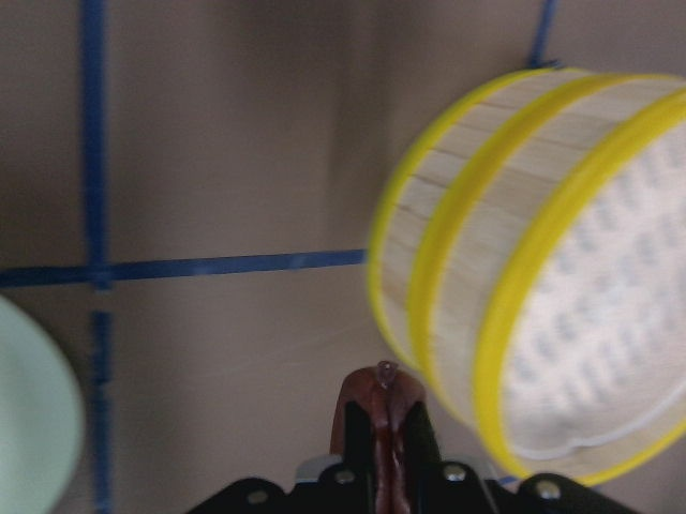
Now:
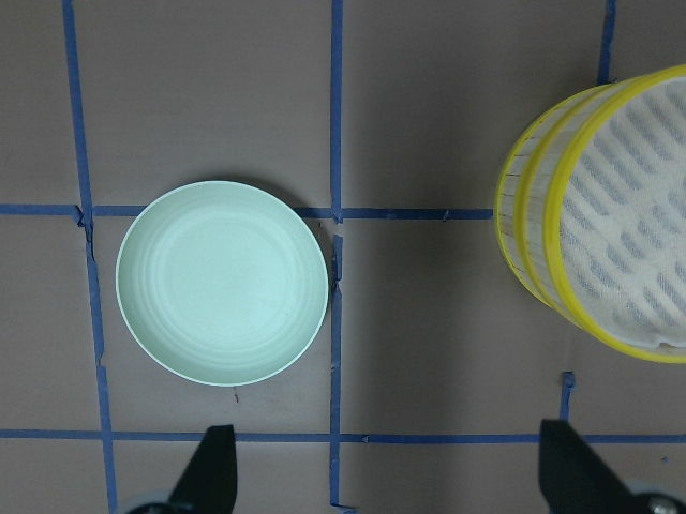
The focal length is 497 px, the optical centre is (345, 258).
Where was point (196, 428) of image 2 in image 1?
out of view
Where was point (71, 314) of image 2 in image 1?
out of view
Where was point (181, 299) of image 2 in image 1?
out of view
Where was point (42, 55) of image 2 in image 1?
out of view
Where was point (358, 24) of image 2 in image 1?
out of view
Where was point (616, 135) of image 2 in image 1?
out of view
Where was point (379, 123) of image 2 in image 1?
[281, 102]
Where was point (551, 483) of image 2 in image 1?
on the gripper
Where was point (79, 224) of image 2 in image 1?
out of view
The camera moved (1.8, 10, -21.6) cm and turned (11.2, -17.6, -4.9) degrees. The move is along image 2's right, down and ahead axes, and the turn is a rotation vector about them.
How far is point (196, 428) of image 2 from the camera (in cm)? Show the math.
Match in image 1: out of view, so can't triangulate
Estimated depth: about 52.8 cm
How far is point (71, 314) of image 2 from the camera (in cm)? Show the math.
Match in image 1: out of view, so can't triangulate
Estimated depth: about 50.2 cm
